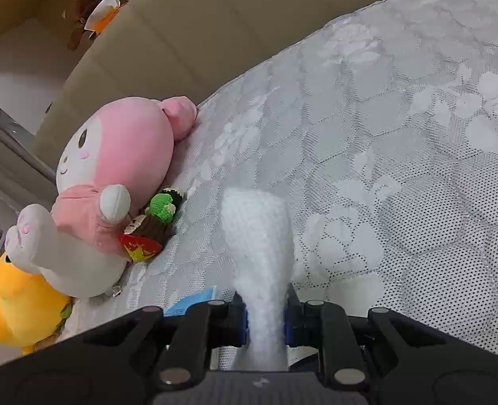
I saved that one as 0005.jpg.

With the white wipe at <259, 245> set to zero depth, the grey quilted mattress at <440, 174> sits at 0.101 m.
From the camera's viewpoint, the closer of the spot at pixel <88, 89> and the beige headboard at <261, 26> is the beige headboard at <261, 26>.
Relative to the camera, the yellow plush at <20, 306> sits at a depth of 0.473 m.
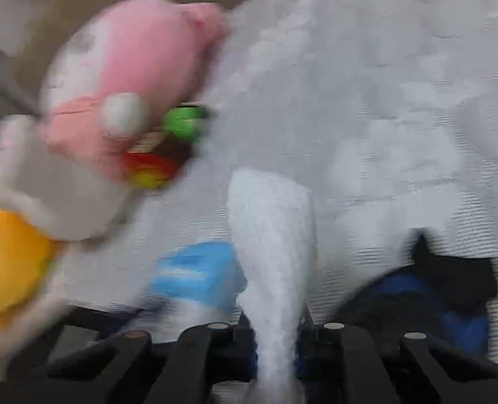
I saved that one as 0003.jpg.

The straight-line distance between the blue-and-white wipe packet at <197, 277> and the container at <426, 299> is 0.137 m.
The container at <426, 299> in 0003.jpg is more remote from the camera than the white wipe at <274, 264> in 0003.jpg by 0.056 m.
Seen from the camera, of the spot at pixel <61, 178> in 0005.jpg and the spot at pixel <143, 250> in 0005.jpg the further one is the spot at pixel <61, 178> in 0005.jpg.
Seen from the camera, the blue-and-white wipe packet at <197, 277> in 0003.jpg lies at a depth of 0.231 m.
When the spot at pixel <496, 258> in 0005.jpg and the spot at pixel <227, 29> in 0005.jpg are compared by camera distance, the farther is the spot at pixel <227, 29> in 0005.jpg.
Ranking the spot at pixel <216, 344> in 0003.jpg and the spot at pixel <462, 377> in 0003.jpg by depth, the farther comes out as the spot at pixel <216, 344> in 0003.jpg.
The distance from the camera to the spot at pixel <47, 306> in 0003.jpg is 0.564 m.
